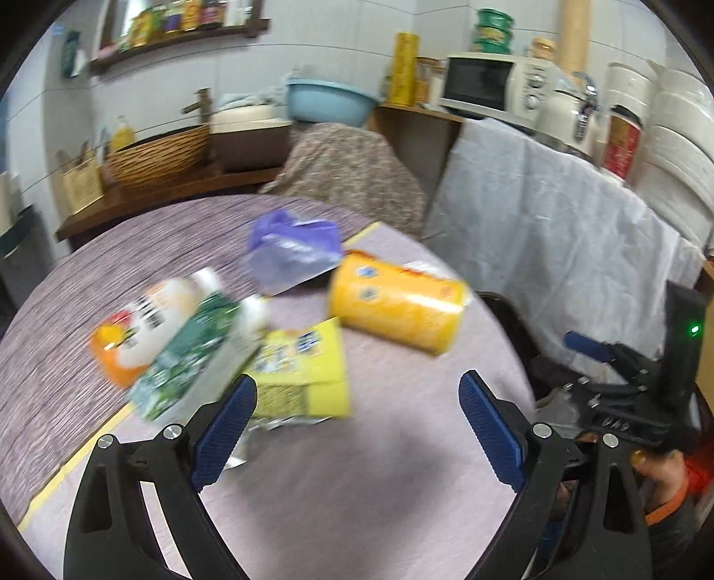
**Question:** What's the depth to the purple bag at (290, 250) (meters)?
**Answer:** In camera coordinates, the purple bag at (290, 250) has a depth of 0.252 m.

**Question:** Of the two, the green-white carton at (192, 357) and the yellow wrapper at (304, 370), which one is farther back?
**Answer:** From the camera's viewpoint, the farther of the green-white carton at (192, 357) and the yellow wrapper at (304, 370) is the yellow wrapper.

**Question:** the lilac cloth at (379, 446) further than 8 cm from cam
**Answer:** Yes.

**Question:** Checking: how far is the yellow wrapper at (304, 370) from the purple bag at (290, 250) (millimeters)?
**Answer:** The 3D distance between the yellow wrapper at (304, 370) and the purple bag at (290, 250) comes to 112 mm.

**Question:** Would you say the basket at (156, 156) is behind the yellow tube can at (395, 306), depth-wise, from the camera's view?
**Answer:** Yes.

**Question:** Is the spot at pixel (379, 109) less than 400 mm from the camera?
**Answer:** No.

